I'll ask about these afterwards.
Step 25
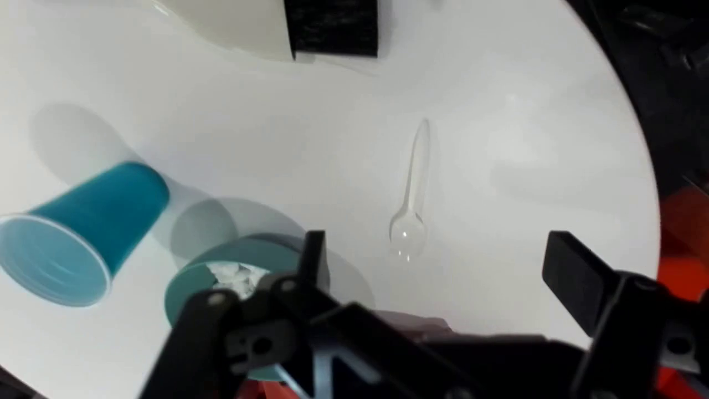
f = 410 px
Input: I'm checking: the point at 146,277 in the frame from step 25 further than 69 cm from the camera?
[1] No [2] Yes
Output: 1
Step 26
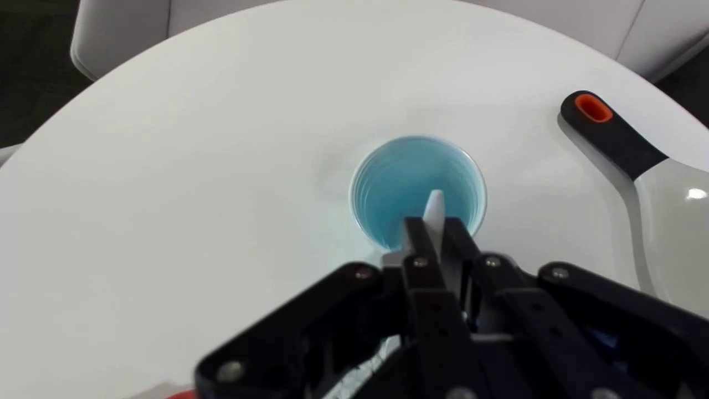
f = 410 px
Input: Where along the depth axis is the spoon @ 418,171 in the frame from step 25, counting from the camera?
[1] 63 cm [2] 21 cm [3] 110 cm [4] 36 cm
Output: 4
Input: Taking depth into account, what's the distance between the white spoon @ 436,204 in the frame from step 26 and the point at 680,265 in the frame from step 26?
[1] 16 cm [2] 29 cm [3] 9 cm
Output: 2
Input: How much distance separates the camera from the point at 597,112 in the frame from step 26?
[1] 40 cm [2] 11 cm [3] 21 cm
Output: 1
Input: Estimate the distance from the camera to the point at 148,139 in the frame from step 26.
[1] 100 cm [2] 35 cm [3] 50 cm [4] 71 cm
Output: 3
